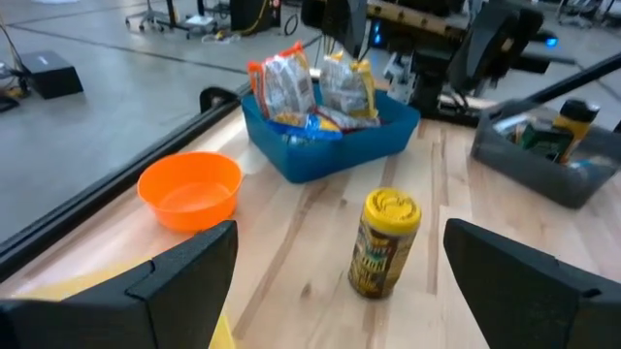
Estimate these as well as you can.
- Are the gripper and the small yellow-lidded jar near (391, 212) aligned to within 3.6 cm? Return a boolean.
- False
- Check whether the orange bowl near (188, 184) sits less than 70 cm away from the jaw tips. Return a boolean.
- True
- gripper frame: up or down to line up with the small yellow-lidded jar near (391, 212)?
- Down
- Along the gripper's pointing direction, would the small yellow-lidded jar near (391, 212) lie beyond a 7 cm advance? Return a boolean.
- True
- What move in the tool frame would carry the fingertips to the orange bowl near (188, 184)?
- 17.9 cm to the left, 9.8 cm down, 29.8 cm forward
